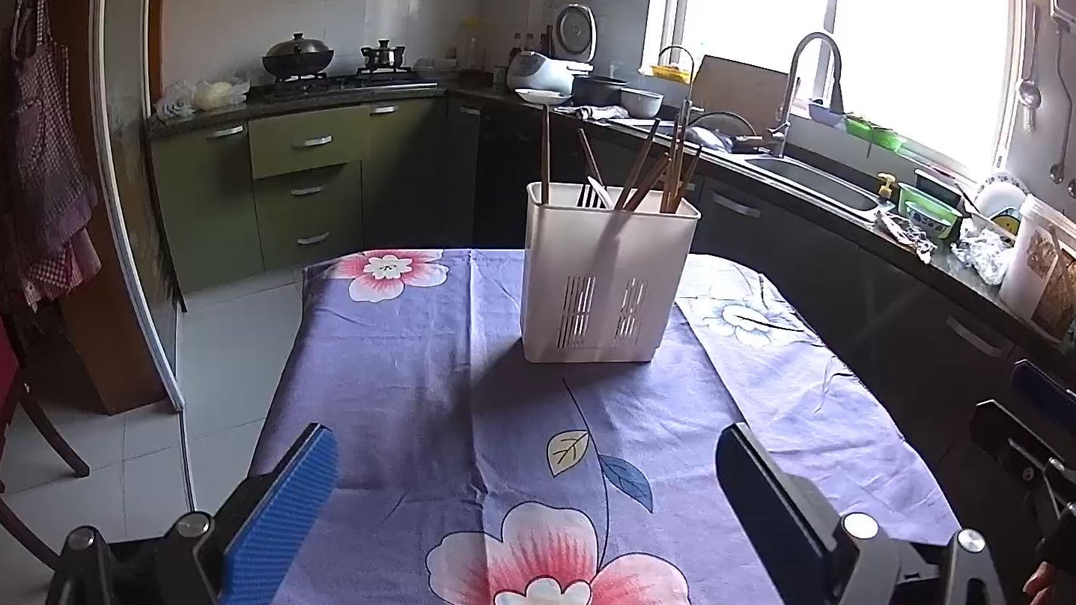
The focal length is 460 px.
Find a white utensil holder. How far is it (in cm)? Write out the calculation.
Position in the image: (598, 272)
Edge pixels: (523, 271), (679, 279)
Size in the image = √((679 − 523)² + (279 − 271)²) = 156 px
Physical size ≈ 14.0 cm
Depth = focal length × physical size ÷ size in the image = 460 × 14.0 ÷ 156 = 41.3 cm
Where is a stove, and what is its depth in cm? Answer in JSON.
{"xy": [386, 79], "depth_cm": 184.2}
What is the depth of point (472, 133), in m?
1.768
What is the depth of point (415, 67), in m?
2.211
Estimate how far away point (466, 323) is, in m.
0.480
